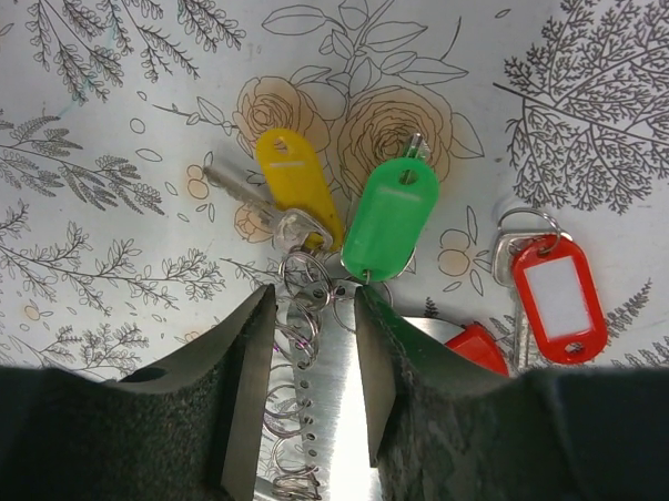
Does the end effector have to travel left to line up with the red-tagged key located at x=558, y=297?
nope
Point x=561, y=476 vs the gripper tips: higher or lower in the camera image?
lower
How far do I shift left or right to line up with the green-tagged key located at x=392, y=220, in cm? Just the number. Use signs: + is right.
2.4
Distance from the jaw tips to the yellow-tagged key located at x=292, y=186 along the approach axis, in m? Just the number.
0.023
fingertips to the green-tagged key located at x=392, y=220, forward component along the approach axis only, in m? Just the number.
0.010
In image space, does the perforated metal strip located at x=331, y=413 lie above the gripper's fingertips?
nope
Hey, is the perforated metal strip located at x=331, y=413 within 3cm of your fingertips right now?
nope
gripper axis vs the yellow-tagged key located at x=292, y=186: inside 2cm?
nope
